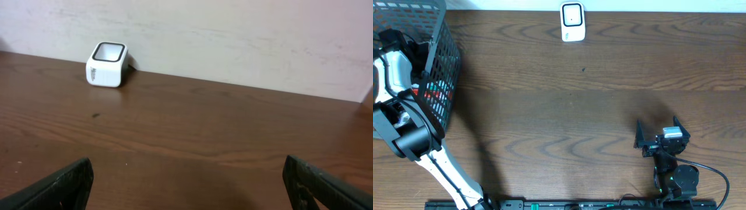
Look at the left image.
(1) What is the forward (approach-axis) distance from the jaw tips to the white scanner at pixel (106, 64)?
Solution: 39.4 centimetres more.
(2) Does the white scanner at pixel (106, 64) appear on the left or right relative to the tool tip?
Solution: Left for the white scanner at pixel (106, 64).
